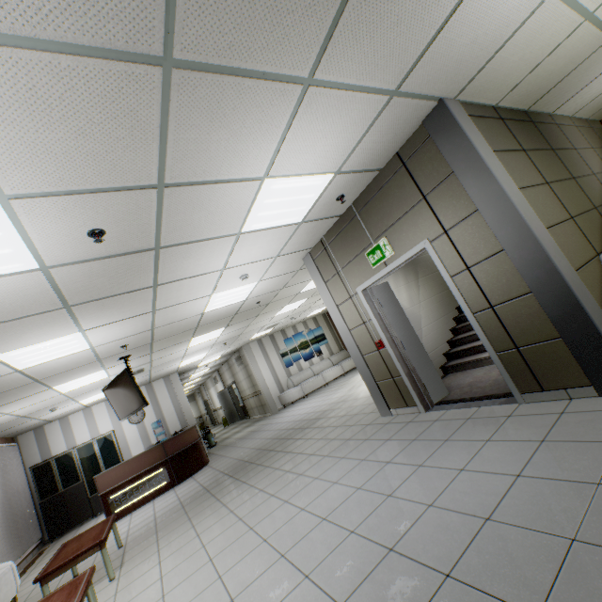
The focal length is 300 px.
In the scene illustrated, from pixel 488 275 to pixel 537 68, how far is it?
8.11 feet

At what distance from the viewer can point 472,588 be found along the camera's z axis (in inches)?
64.3

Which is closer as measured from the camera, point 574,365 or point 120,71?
point 120,71

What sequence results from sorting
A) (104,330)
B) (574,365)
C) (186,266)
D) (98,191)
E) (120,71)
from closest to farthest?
(120,71), (98,191), (574,365), (186,266), (104,330)

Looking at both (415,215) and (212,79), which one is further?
(415,215)

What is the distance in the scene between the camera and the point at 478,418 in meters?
3.55

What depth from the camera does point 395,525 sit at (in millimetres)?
2420

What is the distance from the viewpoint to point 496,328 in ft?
11.1

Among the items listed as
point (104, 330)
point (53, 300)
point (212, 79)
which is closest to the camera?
point (212, 79)

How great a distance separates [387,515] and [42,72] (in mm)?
3752

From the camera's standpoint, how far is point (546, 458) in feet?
7.67

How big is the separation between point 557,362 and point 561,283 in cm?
83

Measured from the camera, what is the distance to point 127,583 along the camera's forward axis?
146 inches

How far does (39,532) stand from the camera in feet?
27.7

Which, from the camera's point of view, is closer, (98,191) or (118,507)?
(98,191)

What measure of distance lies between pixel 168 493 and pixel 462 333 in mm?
8087

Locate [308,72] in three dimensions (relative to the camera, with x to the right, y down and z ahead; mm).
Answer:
(50, -1628, 2148)

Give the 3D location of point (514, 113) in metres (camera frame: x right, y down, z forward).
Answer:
(2.93, -2.57, 4.12)

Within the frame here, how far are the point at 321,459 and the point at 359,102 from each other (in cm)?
473

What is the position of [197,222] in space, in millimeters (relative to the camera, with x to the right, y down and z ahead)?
(-1113, -841, 3223)

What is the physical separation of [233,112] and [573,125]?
21.1ft

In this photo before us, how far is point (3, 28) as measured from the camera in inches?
50.5

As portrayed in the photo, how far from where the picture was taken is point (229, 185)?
2.90 meters
